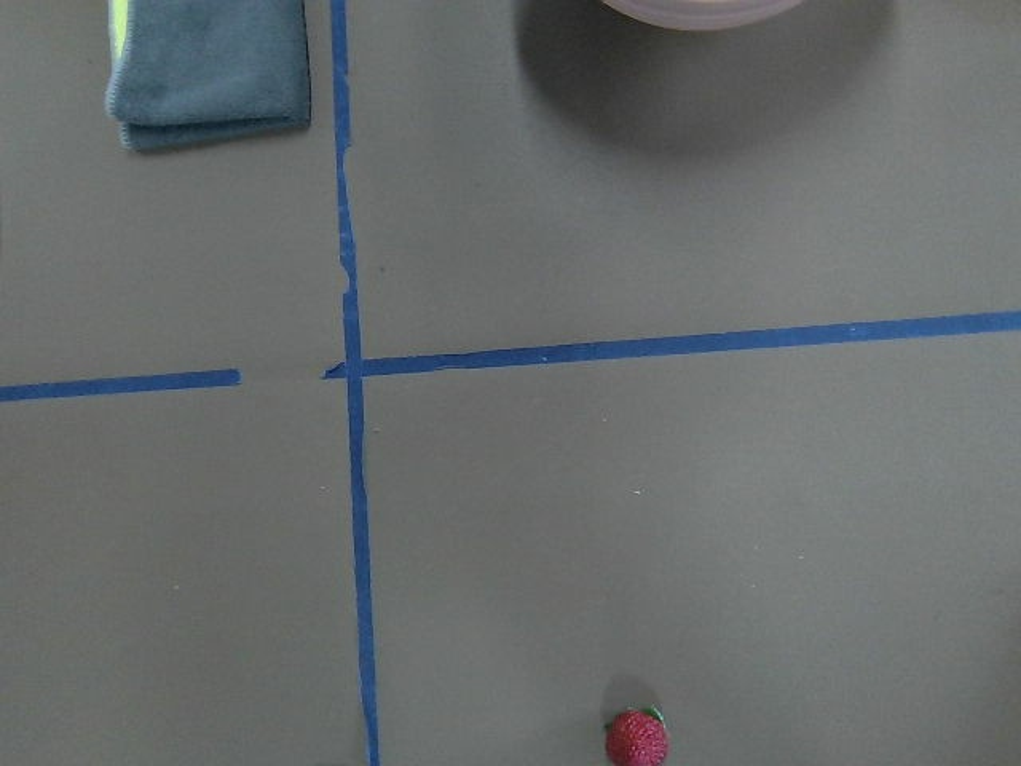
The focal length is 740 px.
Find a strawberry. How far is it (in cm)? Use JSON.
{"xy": [635, 734], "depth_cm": 37.6}
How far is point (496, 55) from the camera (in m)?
0.426
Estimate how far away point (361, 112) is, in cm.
43.7
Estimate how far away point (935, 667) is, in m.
0.380
